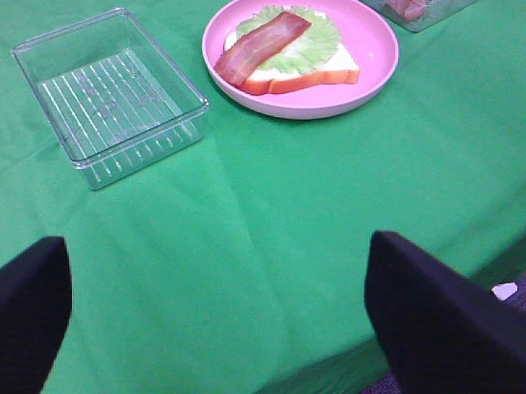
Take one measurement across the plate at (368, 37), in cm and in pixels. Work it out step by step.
Actual size ~ 20.7 cm
Edges: (203, 52), (398, 52)
Size in the image = 398 - 203 = 195 px
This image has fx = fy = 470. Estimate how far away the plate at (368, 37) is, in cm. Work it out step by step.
Depth = focal length * actual size / size in the image = 470 * 20.7 / 195 = 49.9 cm
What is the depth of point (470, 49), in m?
0.55
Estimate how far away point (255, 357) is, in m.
0.34
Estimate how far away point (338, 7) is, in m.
0.57
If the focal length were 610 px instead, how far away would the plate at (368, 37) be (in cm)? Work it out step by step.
Depth = focal length * actual size / size in the image = 610 * 20.7 / 195 = 64.8 cm
